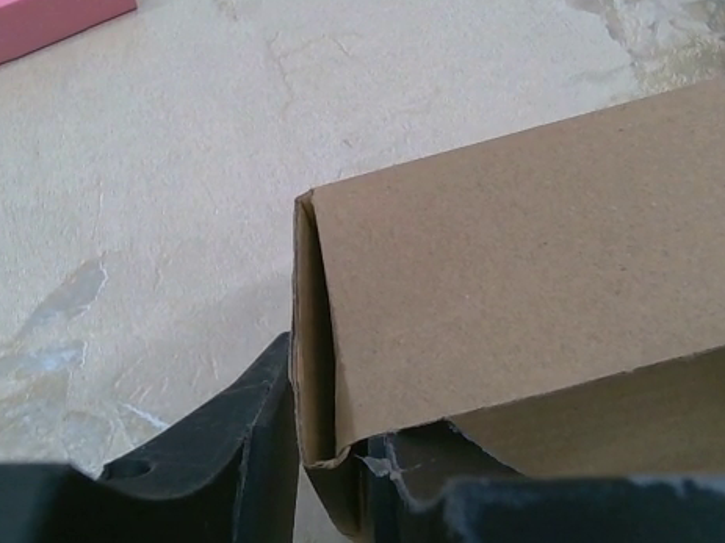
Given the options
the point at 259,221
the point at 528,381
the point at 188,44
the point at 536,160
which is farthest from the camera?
the point at 188,44

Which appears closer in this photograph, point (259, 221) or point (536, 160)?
point (536, 160)

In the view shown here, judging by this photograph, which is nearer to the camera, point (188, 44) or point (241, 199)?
point (241, 199)

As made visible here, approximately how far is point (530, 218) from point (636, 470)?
0.11 m

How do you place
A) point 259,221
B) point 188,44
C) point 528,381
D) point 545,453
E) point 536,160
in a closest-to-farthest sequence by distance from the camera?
point 528,381 < point 536,160 < point 545,453 < point 259,221 < point 188,44

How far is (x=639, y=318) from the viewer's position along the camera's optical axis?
0.09 metres

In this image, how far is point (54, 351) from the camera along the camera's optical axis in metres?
0.19

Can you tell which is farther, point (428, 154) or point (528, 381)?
point (428, 154)

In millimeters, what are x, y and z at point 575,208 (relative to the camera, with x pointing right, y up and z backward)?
(36, 11, -101)

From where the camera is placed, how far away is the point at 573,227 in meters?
0.10

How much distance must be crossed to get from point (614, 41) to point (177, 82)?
0.18 meters

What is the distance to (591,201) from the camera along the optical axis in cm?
10.1

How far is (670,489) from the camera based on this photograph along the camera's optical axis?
0.03m

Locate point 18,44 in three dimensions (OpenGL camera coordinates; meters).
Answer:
(-0.139, 0.091, -0.241)

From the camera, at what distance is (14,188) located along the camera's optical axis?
0.22 m

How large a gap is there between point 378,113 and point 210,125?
0.211 ft

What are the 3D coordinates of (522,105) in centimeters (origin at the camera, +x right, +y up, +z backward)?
(6.2, 6.5, -23.6)

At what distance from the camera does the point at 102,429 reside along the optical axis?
0.18m

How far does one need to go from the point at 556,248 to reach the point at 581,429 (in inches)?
3.87

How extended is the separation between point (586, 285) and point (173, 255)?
151 millimetres

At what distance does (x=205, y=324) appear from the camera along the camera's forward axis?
0.20 m

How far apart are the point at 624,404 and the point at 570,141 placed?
0.331ft

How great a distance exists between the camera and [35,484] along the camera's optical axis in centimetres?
4.0
